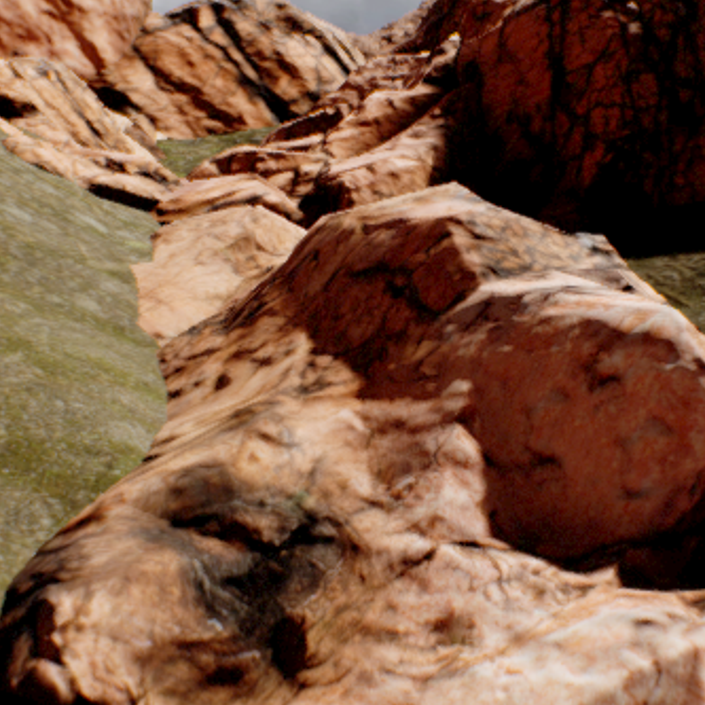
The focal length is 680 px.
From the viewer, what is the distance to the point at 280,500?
9.87 meters

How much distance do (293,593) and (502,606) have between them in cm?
260

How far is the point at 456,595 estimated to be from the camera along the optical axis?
8.16 m

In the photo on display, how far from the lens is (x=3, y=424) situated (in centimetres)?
1074

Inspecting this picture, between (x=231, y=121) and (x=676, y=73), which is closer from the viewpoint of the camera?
(x=676, y=73)

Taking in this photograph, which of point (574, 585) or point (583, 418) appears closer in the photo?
point (574, 585)

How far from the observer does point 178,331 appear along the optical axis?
17.6 meters

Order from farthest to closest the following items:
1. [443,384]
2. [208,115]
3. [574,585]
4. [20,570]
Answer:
[208,115] > [443,384] > [20,570] > [574,585]

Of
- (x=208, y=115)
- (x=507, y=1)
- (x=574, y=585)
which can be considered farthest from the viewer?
(x=208, y=115)

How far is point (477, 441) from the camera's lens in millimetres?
9672

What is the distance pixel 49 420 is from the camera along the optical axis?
11.1 metres

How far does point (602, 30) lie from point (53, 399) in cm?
2694

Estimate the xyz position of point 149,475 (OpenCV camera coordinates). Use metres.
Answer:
(-2.81, 1.70, 10.13)

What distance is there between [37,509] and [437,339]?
626 centimetres

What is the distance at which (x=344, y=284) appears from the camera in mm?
13280

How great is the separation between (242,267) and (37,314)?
6886 millimetres

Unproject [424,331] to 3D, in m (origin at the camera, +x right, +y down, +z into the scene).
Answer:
(1.28, -0.39, 11.51)

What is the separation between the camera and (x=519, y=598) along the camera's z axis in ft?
25.8

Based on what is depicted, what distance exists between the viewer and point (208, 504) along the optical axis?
965cm

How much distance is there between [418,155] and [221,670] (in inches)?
922

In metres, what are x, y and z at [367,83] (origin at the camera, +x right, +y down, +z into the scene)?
(1.29, -20.30, 49.62)

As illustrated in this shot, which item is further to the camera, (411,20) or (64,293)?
(411,20)

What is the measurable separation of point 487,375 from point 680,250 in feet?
50.6
